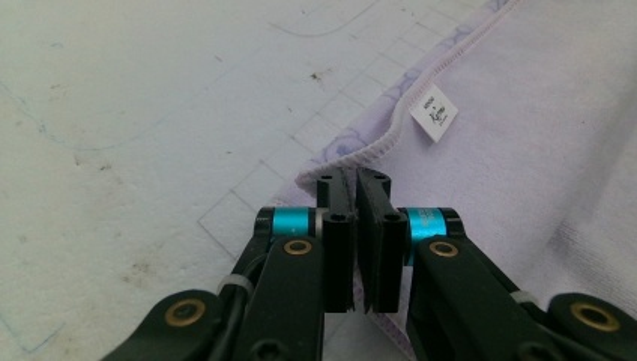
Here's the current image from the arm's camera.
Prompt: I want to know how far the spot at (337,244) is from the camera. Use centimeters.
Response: Looks like 8.1 cm.

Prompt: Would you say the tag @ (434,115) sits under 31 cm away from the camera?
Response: Yes

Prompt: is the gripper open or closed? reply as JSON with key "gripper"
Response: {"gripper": "closed"}

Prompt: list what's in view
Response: A black gripper with blue bands, a pale purple cloth with a label, and a marked white work surface.

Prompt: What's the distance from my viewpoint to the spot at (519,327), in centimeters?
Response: Somewhere near 5.0 cm.

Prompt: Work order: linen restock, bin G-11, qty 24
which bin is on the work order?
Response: G-11

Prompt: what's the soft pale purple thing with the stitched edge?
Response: A cloth, maybe a towel

